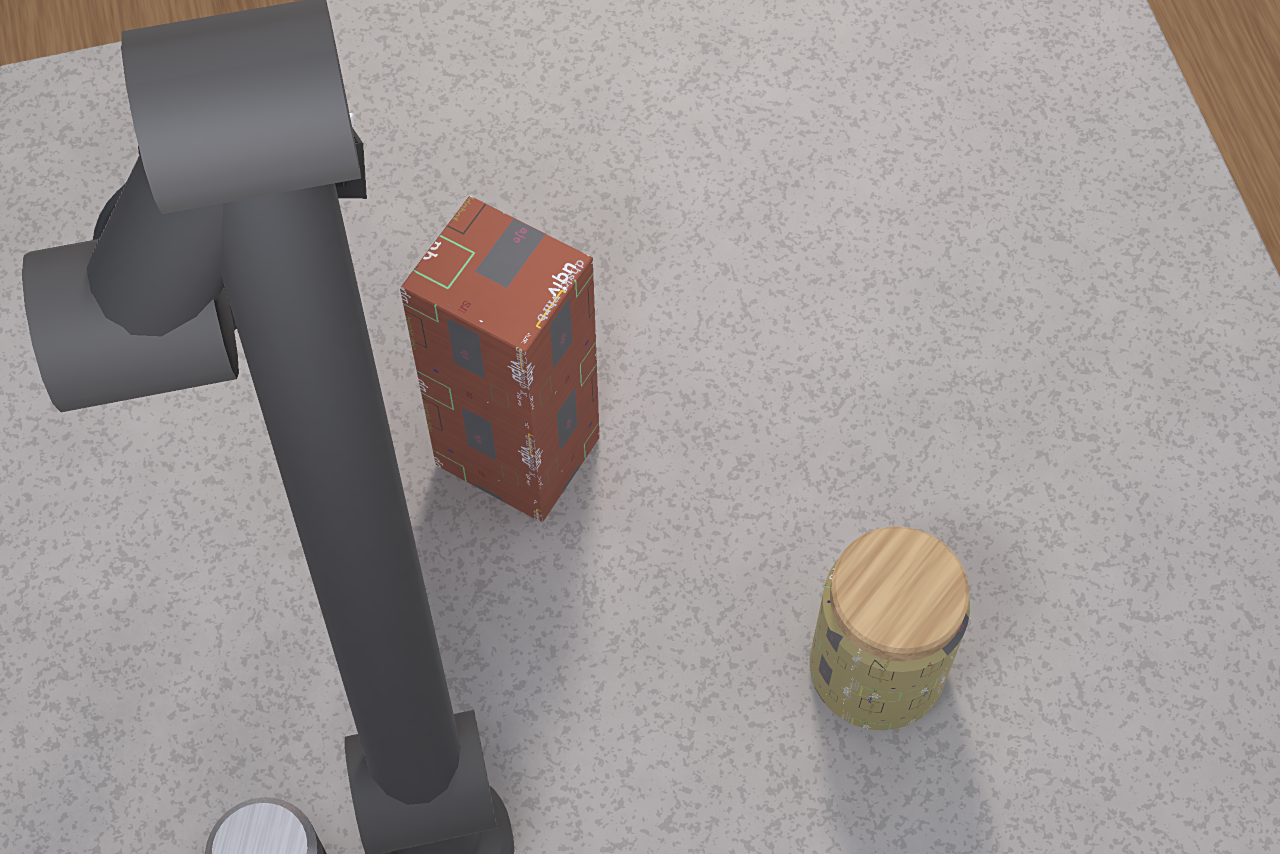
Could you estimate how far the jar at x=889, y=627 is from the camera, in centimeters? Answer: 102 cm
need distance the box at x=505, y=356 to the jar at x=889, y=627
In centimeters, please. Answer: 24 cm
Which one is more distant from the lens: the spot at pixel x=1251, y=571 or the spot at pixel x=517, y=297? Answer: the spot at pixel x=1251, y=571
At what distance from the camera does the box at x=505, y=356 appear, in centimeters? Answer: 101 cm
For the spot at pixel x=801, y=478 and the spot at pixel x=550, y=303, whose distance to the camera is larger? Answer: the spot at pixel x=801, y=478
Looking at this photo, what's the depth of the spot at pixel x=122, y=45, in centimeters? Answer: 61 cm
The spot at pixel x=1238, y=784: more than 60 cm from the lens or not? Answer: yep
